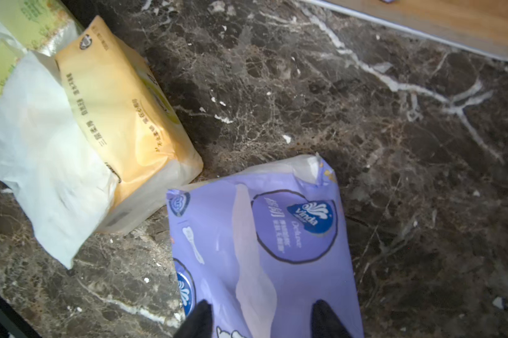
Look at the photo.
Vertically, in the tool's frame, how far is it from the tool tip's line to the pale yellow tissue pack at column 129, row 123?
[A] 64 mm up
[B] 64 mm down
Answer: [A]
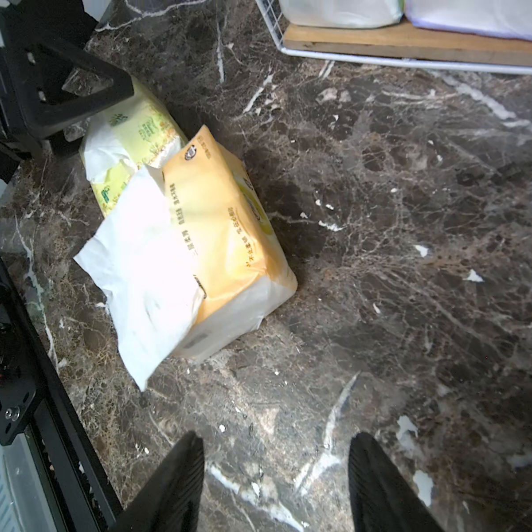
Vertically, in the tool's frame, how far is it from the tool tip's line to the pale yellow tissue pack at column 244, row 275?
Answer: 14 mm up
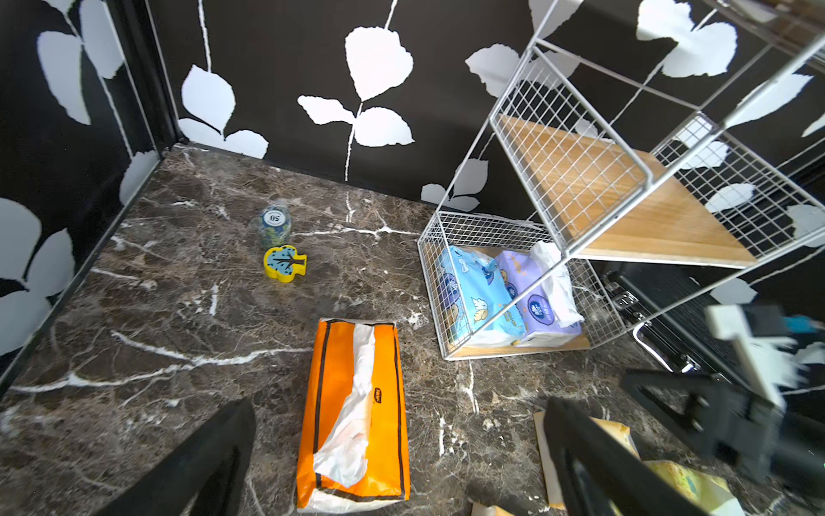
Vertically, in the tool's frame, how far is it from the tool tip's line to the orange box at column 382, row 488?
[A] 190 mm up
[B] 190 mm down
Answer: [B]
